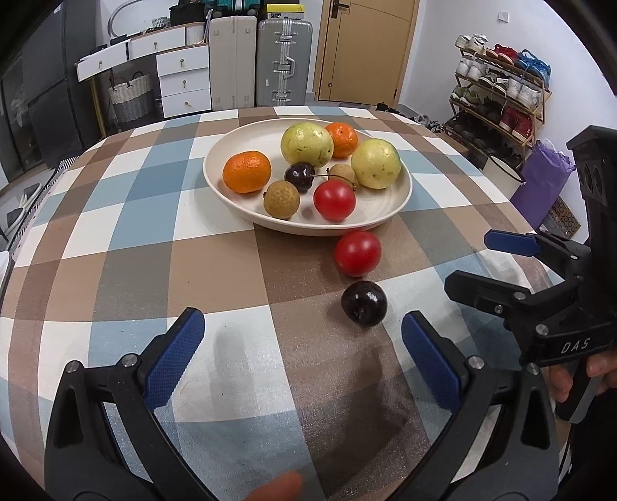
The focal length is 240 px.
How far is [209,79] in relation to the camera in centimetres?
132.6

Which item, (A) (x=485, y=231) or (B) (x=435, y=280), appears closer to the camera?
(B) (x=435, y=280)

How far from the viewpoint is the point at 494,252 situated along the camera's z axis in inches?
8.46

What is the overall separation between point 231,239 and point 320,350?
0.116m

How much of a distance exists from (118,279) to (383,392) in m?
0.221

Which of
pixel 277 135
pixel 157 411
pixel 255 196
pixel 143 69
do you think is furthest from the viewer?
pixel 143 69

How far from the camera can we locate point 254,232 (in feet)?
0.677

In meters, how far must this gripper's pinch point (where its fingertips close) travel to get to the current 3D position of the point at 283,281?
0.047

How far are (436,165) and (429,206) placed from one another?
0.141 metres

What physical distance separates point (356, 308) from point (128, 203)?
261 millimetres

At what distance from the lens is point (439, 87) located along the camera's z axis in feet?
5.468

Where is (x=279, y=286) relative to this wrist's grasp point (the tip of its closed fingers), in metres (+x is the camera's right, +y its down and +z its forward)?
(-0.016, -0.002, 0.042)

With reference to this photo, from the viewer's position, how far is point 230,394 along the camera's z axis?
0.384ft

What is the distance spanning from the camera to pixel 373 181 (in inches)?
9.30

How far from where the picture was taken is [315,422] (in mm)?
110

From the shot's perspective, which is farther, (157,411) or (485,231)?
(485,231)

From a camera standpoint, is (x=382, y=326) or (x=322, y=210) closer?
(x=382, y=326)

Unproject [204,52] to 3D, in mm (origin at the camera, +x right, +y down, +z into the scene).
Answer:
(-675, -1306, 1146)

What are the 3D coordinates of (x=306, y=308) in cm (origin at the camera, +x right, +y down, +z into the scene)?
(0.4, 4.7, 16.3)

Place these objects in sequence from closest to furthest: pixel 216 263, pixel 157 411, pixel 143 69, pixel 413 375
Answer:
1. pixel 157 411
2. pixel 413 375
3. pixel 216 263
4. pixel 143 69

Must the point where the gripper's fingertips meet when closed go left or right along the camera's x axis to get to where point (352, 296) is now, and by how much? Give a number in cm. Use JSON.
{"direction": "right", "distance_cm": 3.3}

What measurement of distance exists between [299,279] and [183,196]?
157mm

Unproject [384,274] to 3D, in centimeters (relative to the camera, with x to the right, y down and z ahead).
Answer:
(6.9, 2.7, 18.7)

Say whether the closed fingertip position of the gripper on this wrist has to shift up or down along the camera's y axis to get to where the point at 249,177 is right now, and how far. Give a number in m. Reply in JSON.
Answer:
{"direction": "up", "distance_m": 0.093}

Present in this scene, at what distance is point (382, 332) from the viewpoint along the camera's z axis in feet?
0.501

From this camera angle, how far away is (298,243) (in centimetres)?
20.2

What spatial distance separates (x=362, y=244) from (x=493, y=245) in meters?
0.151
